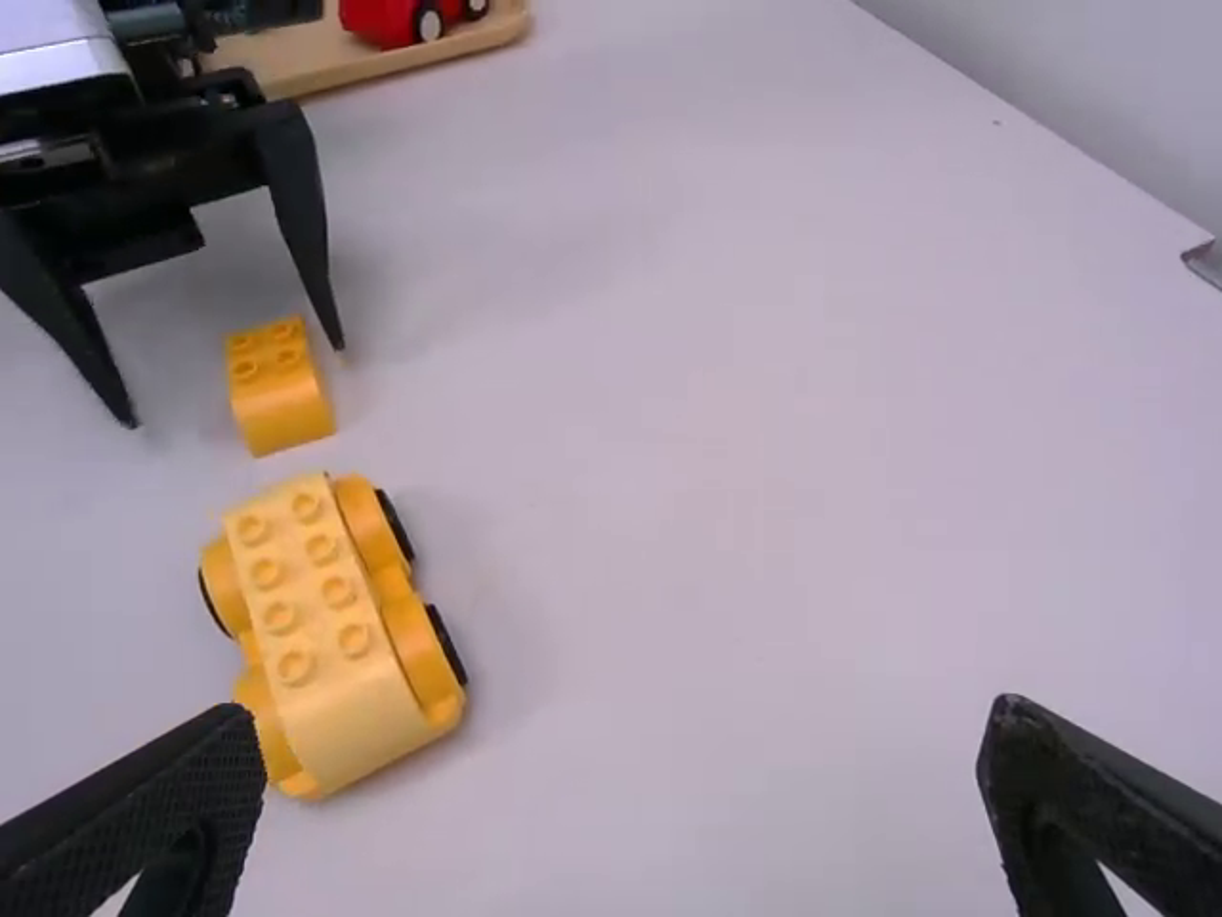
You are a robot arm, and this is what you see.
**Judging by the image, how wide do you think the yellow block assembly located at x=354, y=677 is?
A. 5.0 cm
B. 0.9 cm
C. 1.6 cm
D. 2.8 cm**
A

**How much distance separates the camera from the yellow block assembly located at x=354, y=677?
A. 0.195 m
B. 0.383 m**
A

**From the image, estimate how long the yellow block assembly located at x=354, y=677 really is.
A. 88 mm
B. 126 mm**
A

